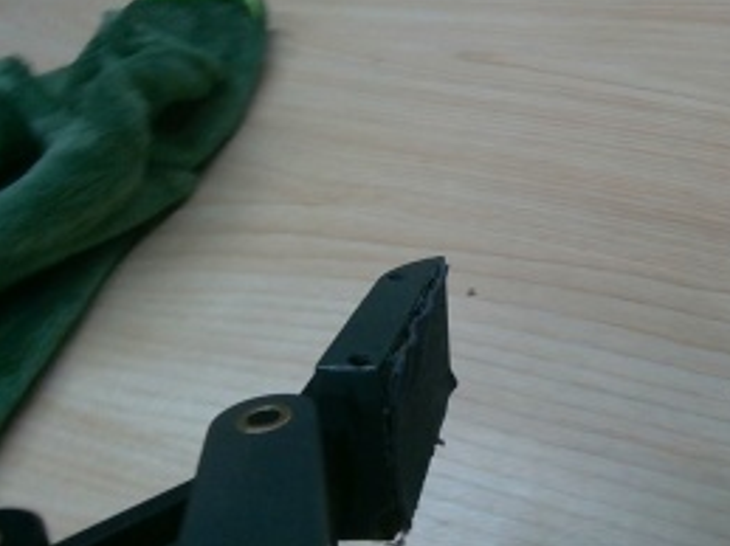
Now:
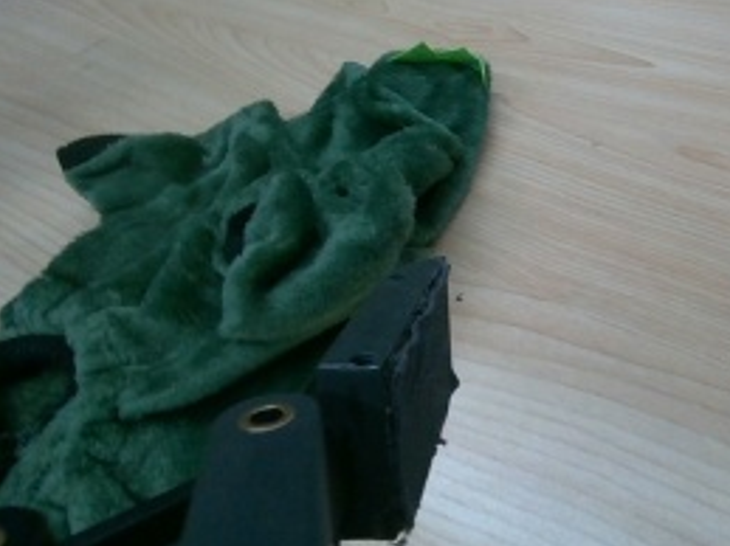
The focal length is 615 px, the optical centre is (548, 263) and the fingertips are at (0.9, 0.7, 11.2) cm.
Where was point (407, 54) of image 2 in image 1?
out of view
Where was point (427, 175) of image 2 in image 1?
[167, 87]
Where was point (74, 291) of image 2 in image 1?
out of view
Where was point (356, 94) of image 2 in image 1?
[113, 36]
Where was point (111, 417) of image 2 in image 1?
out of view
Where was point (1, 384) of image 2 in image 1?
out of view
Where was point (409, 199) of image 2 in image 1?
[136, 103]
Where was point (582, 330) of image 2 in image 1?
[351, 225]
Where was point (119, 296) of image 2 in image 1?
out of view
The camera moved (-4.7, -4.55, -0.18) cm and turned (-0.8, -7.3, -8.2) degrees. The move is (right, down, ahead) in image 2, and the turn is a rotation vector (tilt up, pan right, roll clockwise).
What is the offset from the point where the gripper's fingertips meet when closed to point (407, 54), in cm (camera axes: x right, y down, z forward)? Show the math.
Match in image 1: out of view, so can't triangulate
Depth by eye ≈ 27.6 cm
Right of the camera = (x - centre x) * depth / focal length = (407 - 548) * 27.6 / 615 = -6.3 cm
Down from the camera = (y - centre y) * depth / focal length = (54 - 263) * 27.6 / 615 = -9.4 cm
Offset = (right, down, depth) - fingertips = (-6.3, -9.4, 27.6) - (0.9, 0.7, 11.2) = (-7.2, -10.1, 16.4) cm
Is that point where the fingertips would close? no
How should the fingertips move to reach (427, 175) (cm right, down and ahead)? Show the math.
Match in image 1: (167, 87)
Lens distortion: small
Corrected for the turn = (167, 87) rotated by (0.8, 7.3, 8.2) degrees = (293, 45)
Disparity in x = 293 - 427 = -134 px
Pixels from centre = 293 - 548 = -255 px
Depth = (focal length * move right - pixels from centre * move ahead) / disparity = (615 * (-4.7) - (-255) * (-0.18)) / (-134) = (-2890.5 - 45.9) / (-134) = -2936.4 / (-134) = 21.9 cm
Right of the camera = (x - centre x) * depth / focal length = (427 - 548) * 21.9 / 615 = -4.3 cm
Down from the camera = (y - centre y) * depth / focal length = (175 - 263) * 21.9 / 615 = -3.1 cm
Offset = (right, down, depth) - fingertips = (-4.3, -3.1, 21.9) - (0.9, 0.7, 11.2) = (-5.2, -3.8, 10.7) cm
Is that point where the fingertips would close? no
